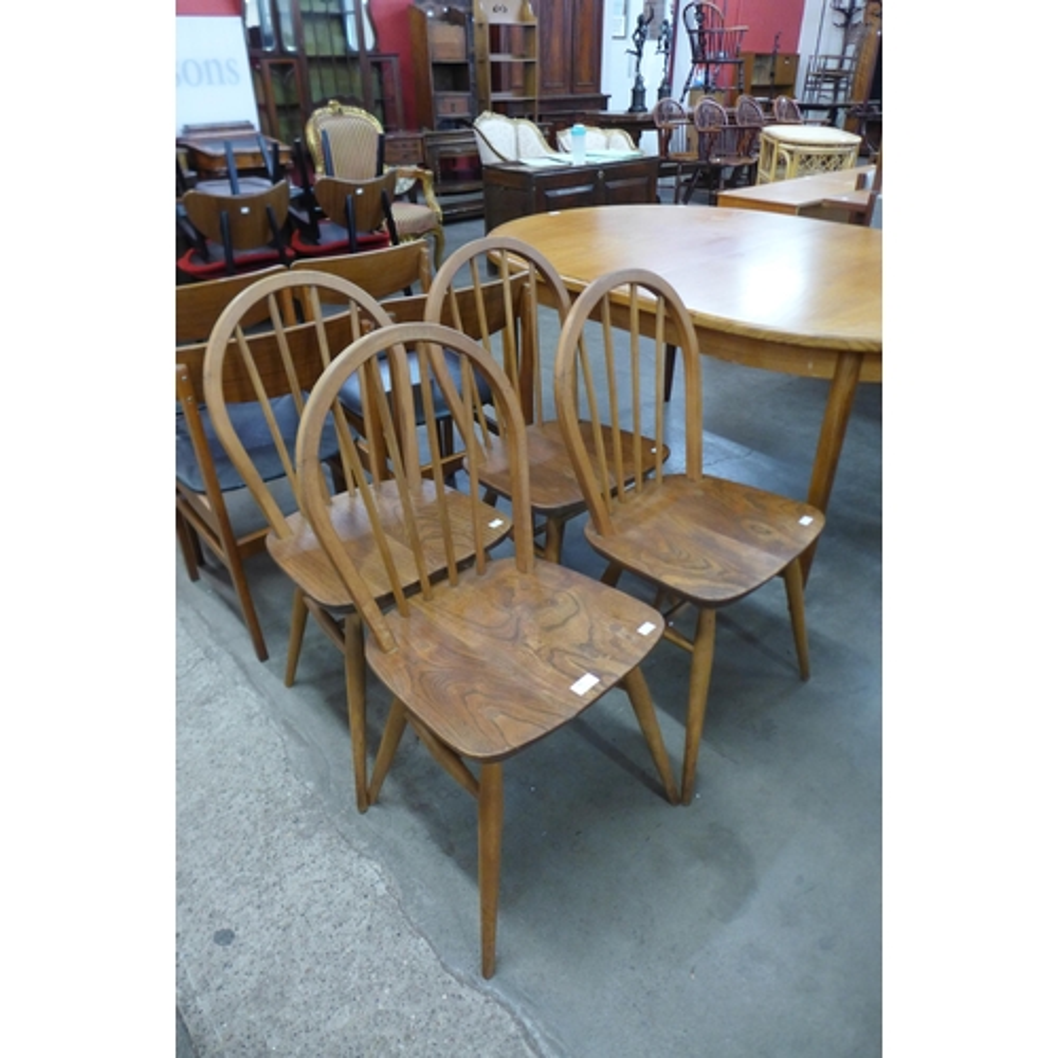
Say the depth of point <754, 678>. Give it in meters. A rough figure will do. About 2.1 m.
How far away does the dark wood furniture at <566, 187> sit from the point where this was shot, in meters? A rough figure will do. Approximately 4.9 m.
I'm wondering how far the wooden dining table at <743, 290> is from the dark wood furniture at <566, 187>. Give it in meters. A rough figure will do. My estimate is 3.0 m.
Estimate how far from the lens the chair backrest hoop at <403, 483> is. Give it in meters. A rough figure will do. 1.5 m.
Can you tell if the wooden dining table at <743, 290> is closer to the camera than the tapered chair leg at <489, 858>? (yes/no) no
